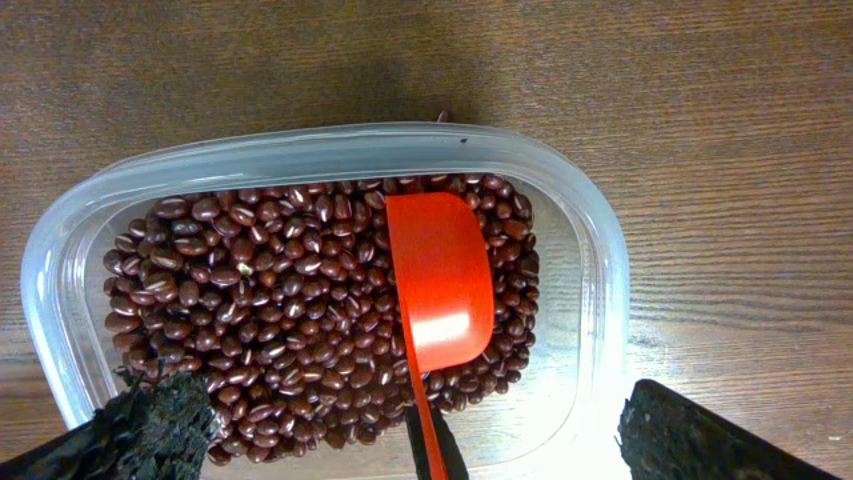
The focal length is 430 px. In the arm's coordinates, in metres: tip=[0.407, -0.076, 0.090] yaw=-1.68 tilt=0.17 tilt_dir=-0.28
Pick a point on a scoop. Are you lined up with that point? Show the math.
Scoop: at (443, 274)
Where the gripper would land: (419, 331)
Error right in the image ~ 0.007 m
Error up in the image ~ 0.016 m
Image right, in the arm's axes = (cos(yaw), sin(yaw)) = (cos(-1.68), sin(-1.68)) = (-0.109, -0.994)
Image up, in the arm's axes = (-sin(yaw), cos(yaw)) = (0.994, -0.109)
Move = error right * image right + error up * image up = 0.007 * (-0.109, -0.994) + 0.016 * (0.994, -0.109) = (0.015, -0.009) m
Target = tip + move = (0.407, -0.076) + (0.015, -0.009) = (0.422, -0.085) m
Distance to move = sqrt(0.015**2 + (-0.009)**2) = 0.017 m
Lined up (within 0.02 m)? 0.017 < 0.02, so yes
